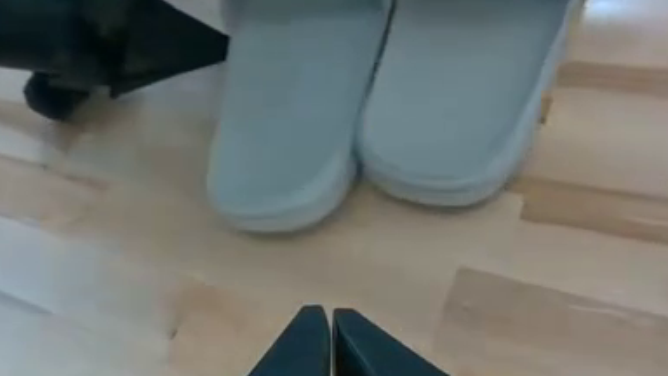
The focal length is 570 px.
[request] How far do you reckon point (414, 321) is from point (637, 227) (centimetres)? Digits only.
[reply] 10
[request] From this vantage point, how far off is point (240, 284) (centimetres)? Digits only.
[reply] 28
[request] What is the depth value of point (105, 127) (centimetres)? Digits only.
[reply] 37
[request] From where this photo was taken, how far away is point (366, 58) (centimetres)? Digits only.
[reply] 32
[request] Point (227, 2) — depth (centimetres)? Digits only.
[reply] 37
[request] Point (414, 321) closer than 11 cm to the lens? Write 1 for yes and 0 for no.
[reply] 0
